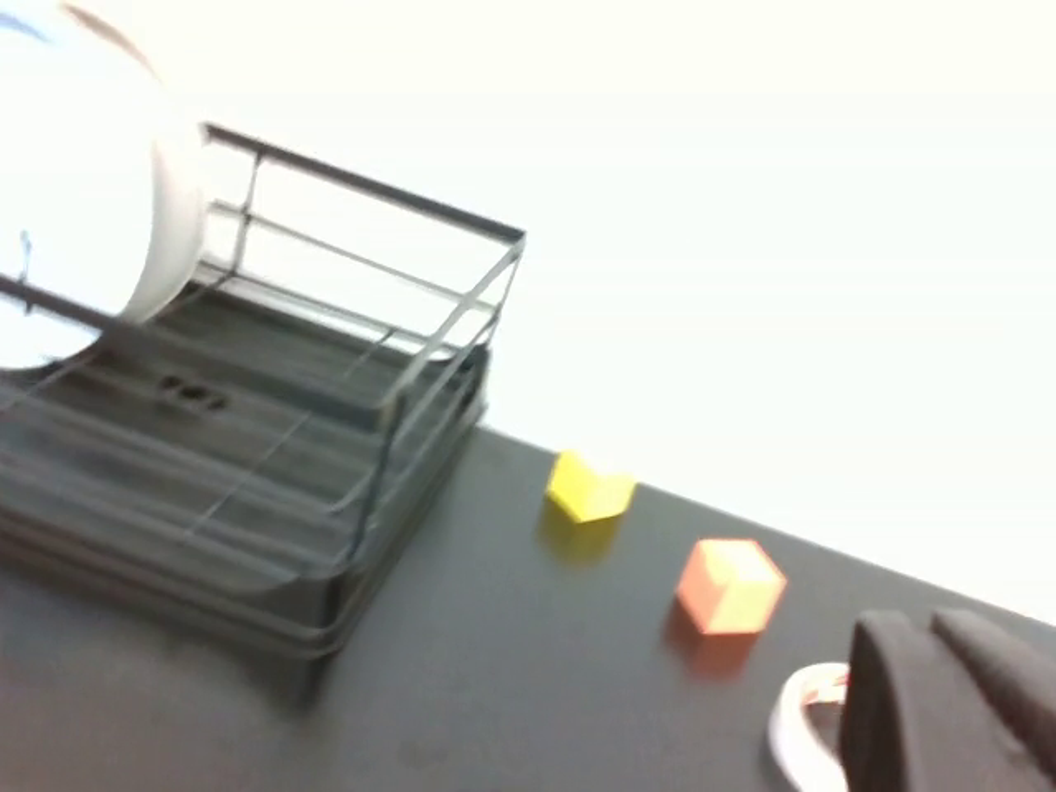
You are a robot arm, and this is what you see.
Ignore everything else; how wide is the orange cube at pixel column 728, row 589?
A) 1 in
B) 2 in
B
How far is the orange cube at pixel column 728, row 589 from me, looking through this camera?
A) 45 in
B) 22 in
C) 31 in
B
